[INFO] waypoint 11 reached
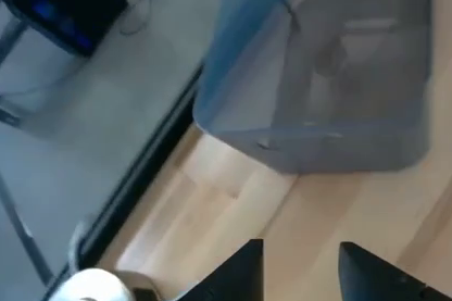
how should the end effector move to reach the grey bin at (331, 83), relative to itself 4.0 centimeters right; 4.3 centimeters up; 20.2 centimeters forward.
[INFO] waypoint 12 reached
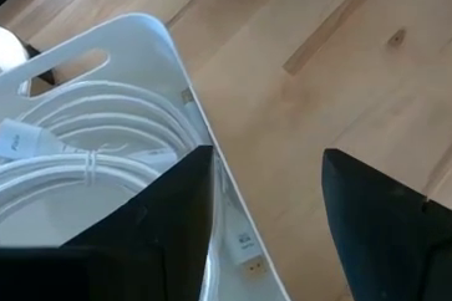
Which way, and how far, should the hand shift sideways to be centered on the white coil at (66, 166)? 9.3 centimeters left.
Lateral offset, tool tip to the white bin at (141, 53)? 6.4 centimeters left.
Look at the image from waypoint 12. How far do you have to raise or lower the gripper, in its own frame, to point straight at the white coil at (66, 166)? 4.7 centimeters down.
